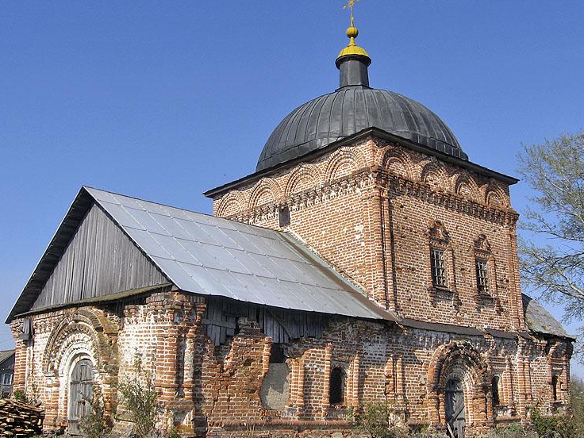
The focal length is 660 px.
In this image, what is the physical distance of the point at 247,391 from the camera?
1079 centimetres

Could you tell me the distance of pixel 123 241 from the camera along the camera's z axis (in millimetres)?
11488

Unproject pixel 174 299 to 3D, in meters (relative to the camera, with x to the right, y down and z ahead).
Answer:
(-1.80, 1.24, 10.06)

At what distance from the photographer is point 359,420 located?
12.2m

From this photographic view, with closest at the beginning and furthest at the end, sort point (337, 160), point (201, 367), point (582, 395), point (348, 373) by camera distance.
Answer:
point (201, 367), point (348, 373), point (337, 160), point (582, 395)

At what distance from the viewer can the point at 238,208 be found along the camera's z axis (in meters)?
17.7

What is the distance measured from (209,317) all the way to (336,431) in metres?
3.42

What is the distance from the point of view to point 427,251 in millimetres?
15086

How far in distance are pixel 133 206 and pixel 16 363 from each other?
463 centimetres

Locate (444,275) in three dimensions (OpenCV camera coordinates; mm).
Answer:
(3597, 1336, 15468)

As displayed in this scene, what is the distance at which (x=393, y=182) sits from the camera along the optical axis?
48.5 feet

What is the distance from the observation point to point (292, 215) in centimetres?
1609

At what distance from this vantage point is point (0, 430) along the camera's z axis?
11666 mm

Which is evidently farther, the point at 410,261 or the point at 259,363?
the point at 410,261

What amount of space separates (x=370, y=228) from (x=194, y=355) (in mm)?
5487

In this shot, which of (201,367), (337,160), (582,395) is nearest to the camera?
(201,367)

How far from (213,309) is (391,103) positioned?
8366 mm

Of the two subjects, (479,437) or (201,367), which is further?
(479,437)

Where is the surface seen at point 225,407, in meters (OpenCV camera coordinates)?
(-1.06, 3.01, 10.45)

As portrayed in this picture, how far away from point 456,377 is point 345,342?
368cm

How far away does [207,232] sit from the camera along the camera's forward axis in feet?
43.1

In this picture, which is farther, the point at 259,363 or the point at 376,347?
the point at 376,347

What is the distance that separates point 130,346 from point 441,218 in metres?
8.29
